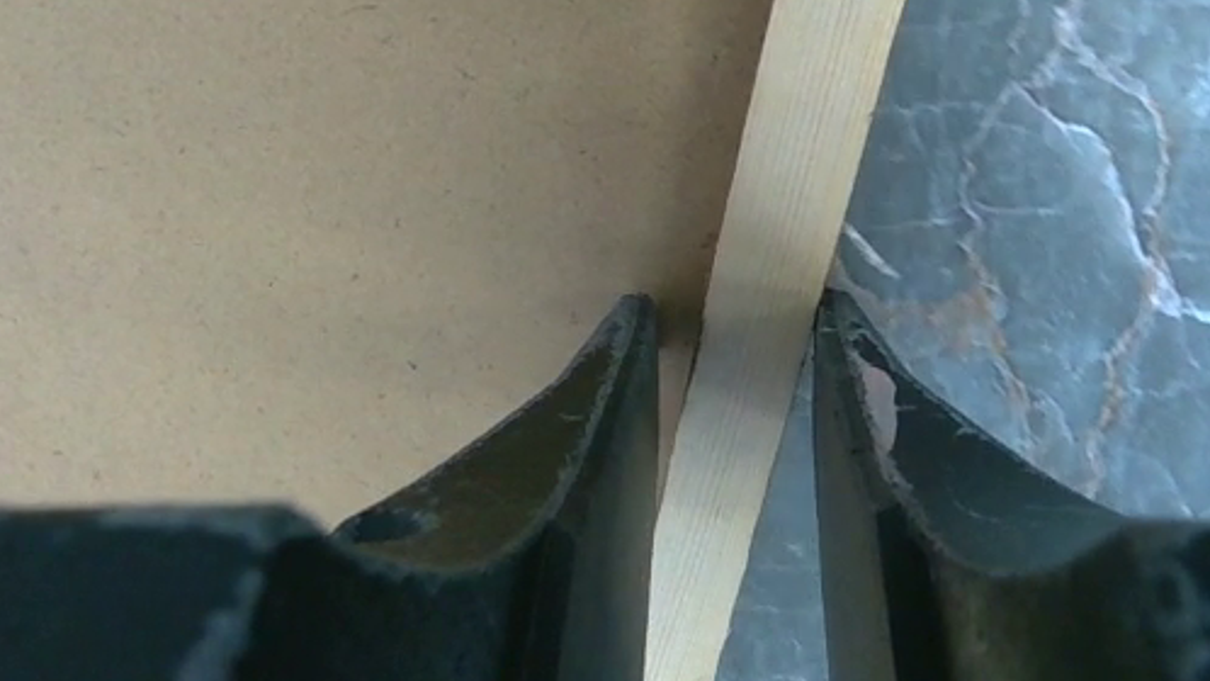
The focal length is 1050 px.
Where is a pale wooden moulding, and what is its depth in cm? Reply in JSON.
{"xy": [846, 37], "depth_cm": 12.8}
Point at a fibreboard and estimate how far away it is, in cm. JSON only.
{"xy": [190, 37], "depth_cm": 14.9}
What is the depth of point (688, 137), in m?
0.146
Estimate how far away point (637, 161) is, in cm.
14.8
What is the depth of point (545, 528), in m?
0.069
